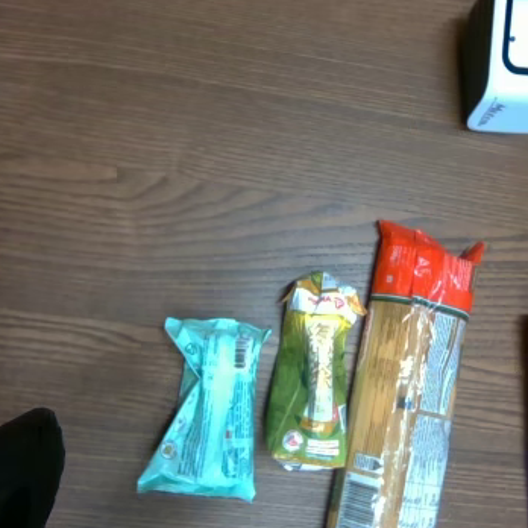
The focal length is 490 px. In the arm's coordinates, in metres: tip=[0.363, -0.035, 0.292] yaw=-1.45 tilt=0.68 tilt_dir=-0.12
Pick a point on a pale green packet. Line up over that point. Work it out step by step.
Pale green packet: pixel (201, 465)
Where the gripper would land: (241, 385)
Gap right in the image ≈ -0.026 m
Gap up in the image ≈ -0.053 m
Image right, in the arm's axes = (cos(yaw), sin(yaw)) = (cos(-1.45), sin(-1.45)) = (0.121, -0.993)
Image up, in the arm's axes = (-sin(yaw), cos(yaw)) = (0.993, 0.121)
Move = gap right · image right + gap up · image up = -0.026 · (0.121, -0.993) + (-0.053) · (0.993, 0.121) = (-0.056, 0.019) m
Target = tip + move = (0.363, -0.035) + (-0.056, 0.019) = (0.307, -0.016) m
Distance to move = √((-0.056)² + 0.019²) = 0.059 m
Lined up before the move (within 0.02 m)? 0.059 ≥ 0.02, so no
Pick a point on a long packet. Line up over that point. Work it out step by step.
Long packet: pixel (387, 492)
Where the gripper would land: (241, 385)
Gap right in the image ≈ 0.106 m
Gap up in the image ≈ -0.074 m
Image right, in the arm's axes = (cos(yaw), sin(yaw)) = (cos(-1.45), sin(-1.45)) = (0.121, -0.993)
Image up, in the arm's axes = (-sin(yaw), cos(yaw)) = (0.993, 0.121)
Move = gap right · image right + gap up · image up = 0.106 · (0.121, -0.993) + (-0.074) · (0.993, 0.121) = (-0.061, -0.114) m
Target = tip + move = (0.363, -0.035) + (-0.061, -0.114) = (0.302, -0.149) m
Distance to move = √((-0.061)² + (-0.114)²) = 0.129 m
Lined up before the move (within 0.02 m)? 0.129 ≥ 0.02, so no
